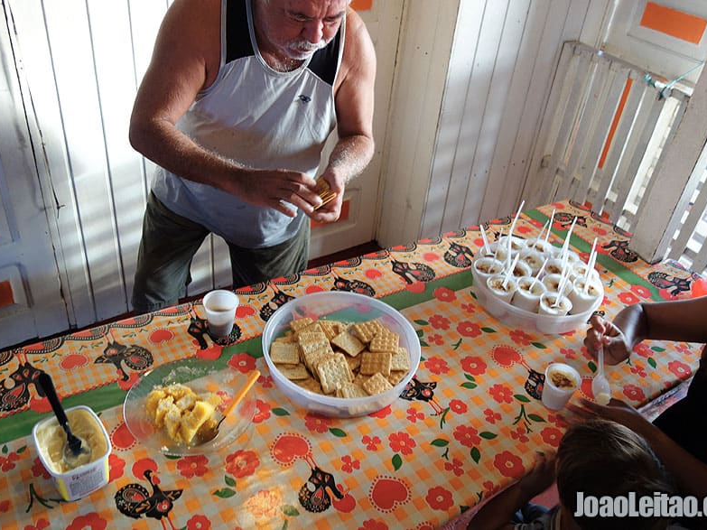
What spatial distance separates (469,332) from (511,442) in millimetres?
358

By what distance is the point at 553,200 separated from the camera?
3238mm

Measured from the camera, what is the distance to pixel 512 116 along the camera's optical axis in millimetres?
3000

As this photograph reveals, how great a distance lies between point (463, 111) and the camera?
2828 mm

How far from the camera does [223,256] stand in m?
2.80

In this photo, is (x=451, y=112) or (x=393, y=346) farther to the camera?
(x=451, y=112)

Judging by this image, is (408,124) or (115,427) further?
(408,124)

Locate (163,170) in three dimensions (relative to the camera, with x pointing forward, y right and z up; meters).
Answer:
(1.88, -0.59, 0.29)

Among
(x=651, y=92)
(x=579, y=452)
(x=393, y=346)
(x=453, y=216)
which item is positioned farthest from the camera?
(x=453, y=216)

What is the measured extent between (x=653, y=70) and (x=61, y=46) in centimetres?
243

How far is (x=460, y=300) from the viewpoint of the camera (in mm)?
1712

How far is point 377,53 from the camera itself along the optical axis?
2723 mm

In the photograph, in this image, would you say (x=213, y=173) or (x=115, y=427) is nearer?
(x=115, y=427)

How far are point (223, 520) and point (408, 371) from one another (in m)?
0.52

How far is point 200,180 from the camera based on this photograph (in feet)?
5.13

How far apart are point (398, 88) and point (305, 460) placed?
83.8 inches

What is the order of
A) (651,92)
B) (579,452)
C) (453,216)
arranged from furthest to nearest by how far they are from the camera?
(453,216) > (651,92) > (579,452)

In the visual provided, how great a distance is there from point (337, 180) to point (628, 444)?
3.14 feet

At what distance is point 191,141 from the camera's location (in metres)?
1.60

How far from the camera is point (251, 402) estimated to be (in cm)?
132

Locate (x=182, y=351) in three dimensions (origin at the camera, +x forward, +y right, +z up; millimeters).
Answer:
(1434, -403, -205)

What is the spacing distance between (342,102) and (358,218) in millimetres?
1445

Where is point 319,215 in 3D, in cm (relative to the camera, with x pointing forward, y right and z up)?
(158, -9, 13)
